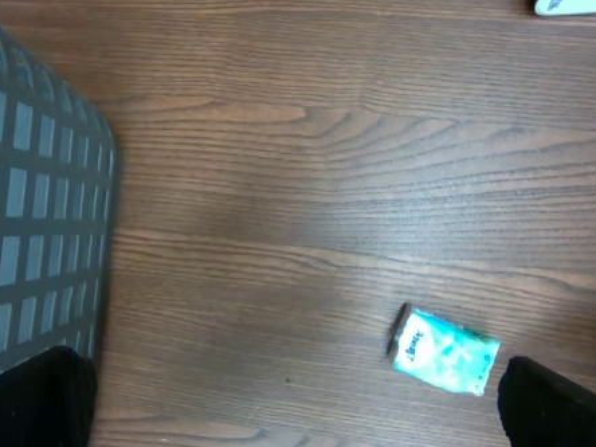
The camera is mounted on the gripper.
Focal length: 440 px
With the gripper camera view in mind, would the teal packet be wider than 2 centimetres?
yes
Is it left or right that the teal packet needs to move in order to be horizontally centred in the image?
left
